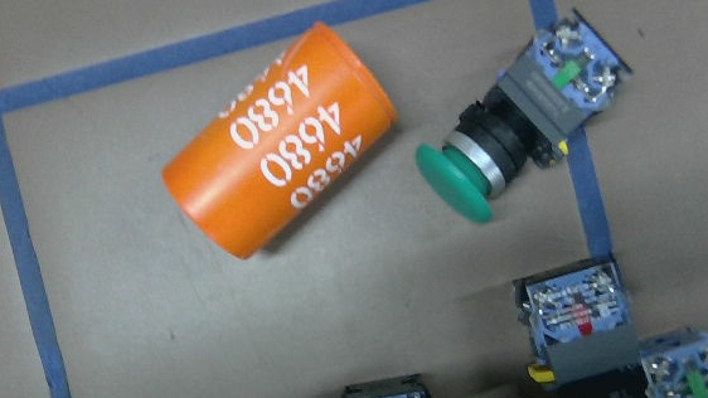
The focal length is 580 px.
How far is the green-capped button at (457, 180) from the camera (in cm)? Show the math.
Actual size ≈ 3.6 cm
Edges: (422, 145), (491, 214)
Size in pixels = sqrt((491 - 422)^2 + (214 - 145)^2) = 98 px
Distance = focal length * actual size / size in pixels = 580 * 3.6 / 98 = 21.3 cm
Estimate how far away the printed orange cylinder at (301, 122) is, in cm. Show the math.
Actual size ≈ 7.9 cm
Edges: (197, 222), (363, 64)
Size in pixels = sqrt((363 - 197)^2 + (222 - 64)^2) = 229 px
Distance = focal length * actual size / size in pixels = 580 * 7.9 / 229 = 20.0 cm
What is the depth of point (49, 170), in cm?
25.1
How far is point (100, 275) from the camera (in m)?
0.25
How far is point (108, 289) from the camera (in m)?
0.25
